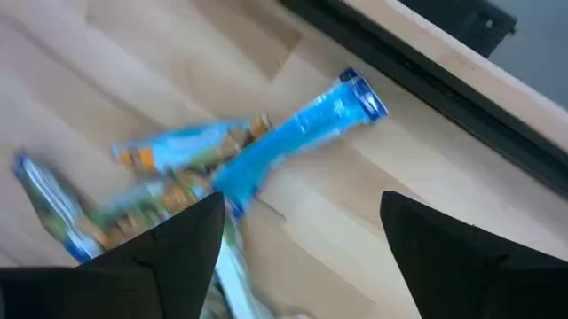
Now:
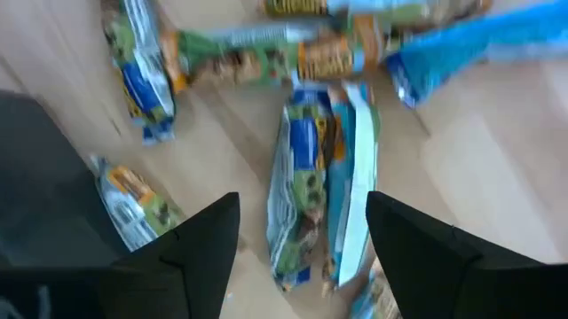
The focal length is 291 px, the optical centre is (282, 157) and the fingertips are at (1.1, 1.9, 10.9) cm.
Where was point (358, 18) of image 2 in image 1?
[180, 172]
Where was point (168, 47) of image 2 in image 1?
[86, 221]
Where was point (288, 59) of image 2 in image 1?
[159, 206]
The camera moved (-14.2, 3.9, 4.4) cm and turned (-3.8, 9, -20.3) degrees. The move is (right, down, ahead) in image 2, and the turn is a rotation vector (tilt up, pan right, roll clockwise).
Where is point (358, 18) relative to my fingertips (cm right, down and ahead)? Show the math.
In image 1: (180, 172)
Lens distortion: small
Corrected for the turn = (180, 172) rotated by (3.8, -9, 20.3) degrees = (131, 106)
Parallax in x = 131 - 358 = -227 px
Pixels from centre = 131 - 282 = -151 px
Depth = (focal length * move right - pixels from centre * move ahead) / parallax = (291 * (-14.2) - (-151) * 4.4) / (-227) = (-4132.2 - (-664.4)) / (-227) = -3467.8 / (-227) = 15.3 cm
Right of the camera = (x - centre x) * depth / focal length = (358 - 282) * 15.3 / 291 = 4.0 cm
Down from the camera = (y - centre y) * depth / focal length = (18 - 157) * 15.3 / 291 = -7.3 cm
From the fingertips = (right, down, depth) - fingertips = (4.0, -7.3, 15.3) - (1.1, 1.9, 10.9) = (2.9, -9.2, 4.4) cm
Between the fingers? no
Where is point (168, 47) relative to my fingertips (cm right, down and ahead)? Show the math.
In image 1: (86, 221)
Lens distortion: small
Corrected for the turn = (86, 221) rotated by (3.8, -9, 20.3) degrees = (4, 119)
Parallax in x = 4 - 168 = -164 px
Pixels from centre = 4 - 282 = -278 px
Depth = (focal length * move right - pixels from centre * move ahead) / parallax = (291 * (-14.2) - (-278) * 4.4) / (-164) = (-4132.2 - (-1223.2)) / (-164) = -2909 / (-164) = 17.7 cm
Right of the camera = (x - centre x) * depth / focal length = (168 - 282) * 17.7 / 291 = -6.9 cm
Down from the camera = (y - centre y) * depth / focal length = (47 - 157) * 17.7 / 291 = -6.7 cm
From the fingertips = (right, down, depth) - fingertips = (-6.9, -6.7, 17.7) - (1.1, 1.9, 10.9) = (-8.0, -8.6, 6.8) cm
Between the fingers? no
